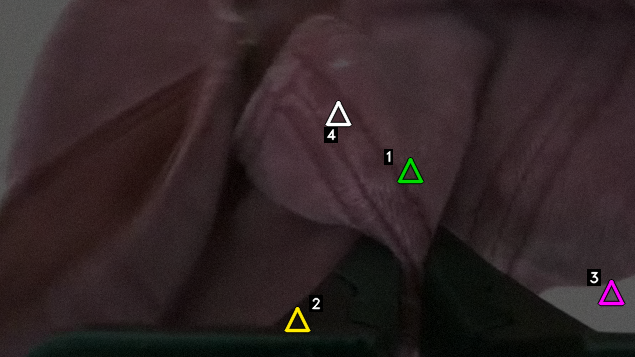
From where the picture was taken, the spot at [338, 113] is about 0.102 m away.
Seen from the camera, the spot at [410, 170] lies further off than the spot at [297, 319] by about 0.034 m.
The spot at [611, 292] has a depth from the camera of 0.199 m.
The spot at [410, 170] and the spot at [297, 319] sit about 0.045 m from each other.
